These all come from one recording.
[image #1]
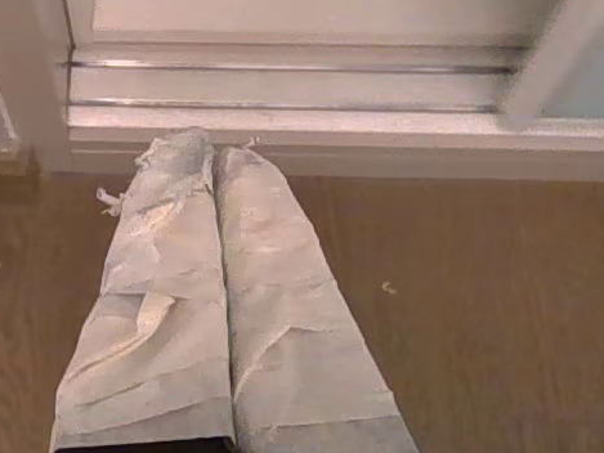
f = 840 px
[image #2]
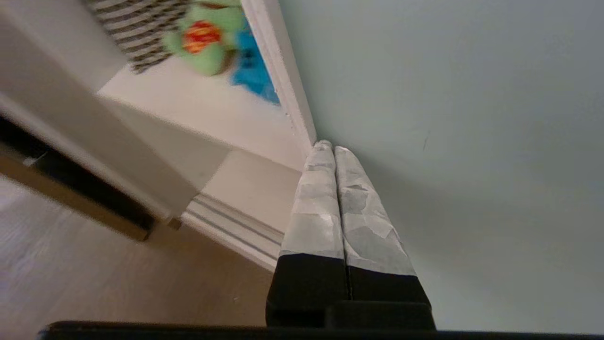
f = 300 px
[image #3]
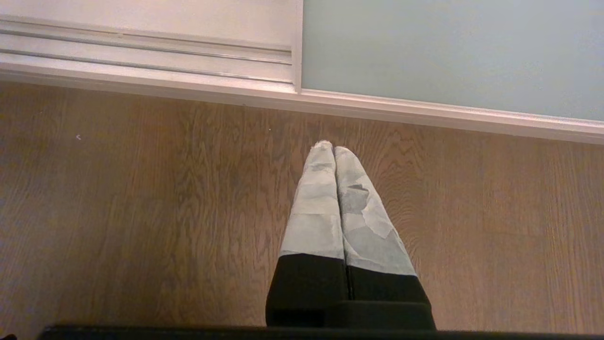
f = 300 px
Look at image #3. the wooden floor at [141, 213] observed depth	0.633 metres
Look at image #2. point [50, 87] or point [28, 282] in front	Point [50, 87]
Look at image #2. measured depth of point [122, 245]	1.052 metres
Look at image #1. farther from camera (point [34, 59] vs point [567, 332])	Point [567, 332]
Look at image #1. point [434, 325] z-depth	0.776 metres
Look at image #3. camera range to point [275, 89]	0.621 metres
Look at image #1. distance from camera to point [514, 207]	0.836 metres
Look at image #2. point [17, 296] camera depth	1.043 metres
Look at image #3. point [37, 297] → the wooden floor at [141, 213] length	0.248 metres
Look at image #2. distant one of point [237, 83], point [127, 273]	Point [127, 273]
